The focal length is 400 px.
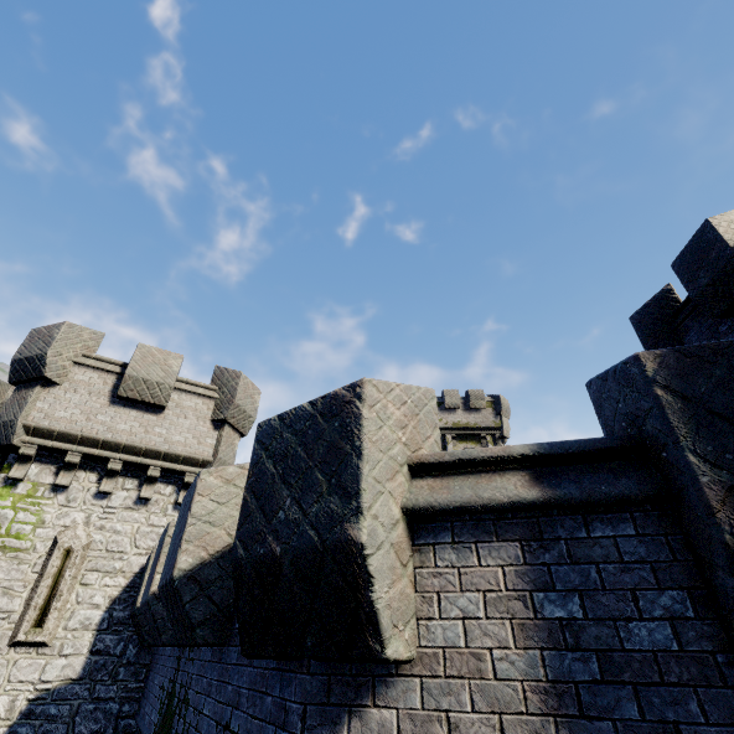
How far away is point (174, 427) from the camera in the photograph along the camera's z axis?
1206 cm

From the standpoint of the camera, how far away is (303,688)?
8.43 feet

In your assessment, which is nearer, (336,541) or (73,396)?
(336,541)

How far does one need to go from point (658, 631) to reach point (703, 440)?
113 centimetres

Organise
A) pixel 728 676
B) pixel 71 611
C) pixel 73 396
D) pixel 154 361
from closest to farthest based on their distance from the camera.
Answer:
1. pixel 728 676
2. pixel 71 611
3. pixel 73 396
4. pixel 154 361

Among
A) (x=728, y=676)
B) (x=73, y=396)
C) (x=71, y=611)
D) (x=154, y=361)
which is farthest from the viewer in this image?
(x=154, y=361)

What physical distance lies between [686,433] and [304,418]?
269 cm

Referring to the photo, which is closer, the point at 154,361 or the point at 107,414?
the point at 107,414

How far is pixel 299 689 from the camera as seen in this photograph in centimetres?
260

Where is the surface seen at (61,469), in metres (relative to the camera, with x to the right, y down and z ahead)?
(-8.18, 2.76, 10.56)

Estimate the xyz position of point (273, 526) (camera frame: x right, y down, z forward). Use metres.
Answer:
(-0.72, 1.22, 3.04)

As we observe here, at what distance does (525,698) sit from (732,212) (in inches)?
438

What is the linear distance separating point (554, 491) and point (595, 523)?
32 centimetres

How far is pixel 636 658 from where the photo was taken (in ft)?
7.39

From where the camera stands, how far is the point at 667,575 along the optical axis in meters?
2.43

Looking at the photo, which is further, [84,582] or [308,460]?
[84,582]

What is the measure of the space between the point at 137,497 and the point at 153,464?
0.96 m

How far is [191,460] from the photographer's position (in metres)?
11.8

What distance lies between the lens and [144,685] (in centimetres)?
916

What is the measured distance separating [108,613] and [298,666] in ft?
32.2

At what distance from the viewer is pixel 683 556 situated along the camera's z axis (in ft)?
8.07

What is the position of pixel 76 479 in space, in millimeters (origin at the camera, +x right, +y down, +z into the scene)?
(-7815, 3036, 10613)

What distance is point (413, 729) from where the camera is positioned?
91.5 inches
